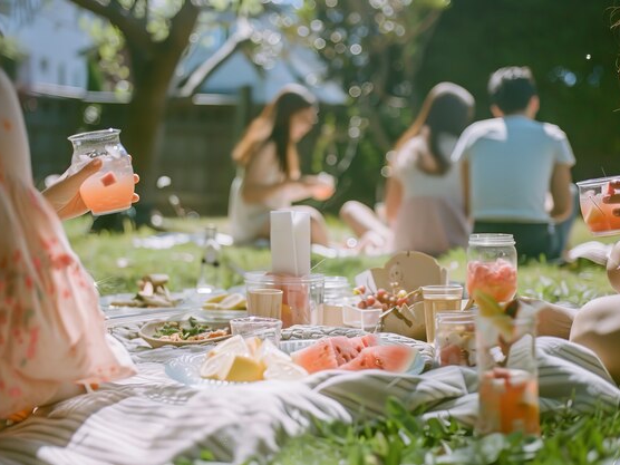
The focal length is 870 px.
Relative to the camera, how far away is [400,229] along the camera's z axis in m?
6.64

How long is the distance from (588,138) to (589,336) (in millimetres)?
10670

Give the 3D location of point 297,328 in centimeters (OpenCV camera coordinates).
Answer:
(-4, 33, 303)

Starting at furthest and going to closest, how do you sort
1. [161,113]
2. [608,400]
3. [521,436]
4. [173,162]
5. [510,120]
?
[173,162], [161,113], [510,120], [608,400], [521,436]

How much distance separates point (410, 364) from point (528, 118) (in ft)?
12.9

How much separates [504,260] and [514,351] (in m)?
0.97

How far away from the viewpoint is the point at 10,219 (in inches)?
82.7

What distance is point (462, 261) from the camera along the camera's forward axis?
19.9ft

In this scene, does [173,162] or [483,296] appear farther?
[173,162]

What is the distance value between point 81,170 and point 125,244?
5.25m

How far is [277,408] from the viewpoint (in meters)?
2.12

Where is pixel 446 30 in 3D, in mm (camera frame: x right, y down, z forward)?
(2064, -3050, 13158)

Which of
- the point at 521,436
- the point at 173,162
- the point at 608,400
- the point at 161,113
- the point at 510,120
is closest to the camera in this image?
the point at 521,436

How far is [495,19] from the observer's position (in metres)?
12.9

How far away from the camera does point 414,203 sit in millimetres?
6560

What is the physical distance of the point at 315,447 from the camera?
6.74ft

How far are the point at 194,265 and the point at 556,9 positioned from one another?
8.46 metres

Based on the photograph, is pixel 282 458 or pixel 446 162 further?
pixel 446 162

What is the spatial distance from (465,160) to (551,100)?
7109 mm

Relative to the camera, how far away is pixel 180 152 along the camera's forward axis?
40.7 ft

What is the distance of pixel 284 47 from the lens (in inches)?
516

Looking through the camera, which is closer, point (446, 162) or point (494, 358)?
point (494, 358)

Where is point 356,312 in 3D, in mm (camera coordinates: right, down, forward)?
(170, 296, 3205)
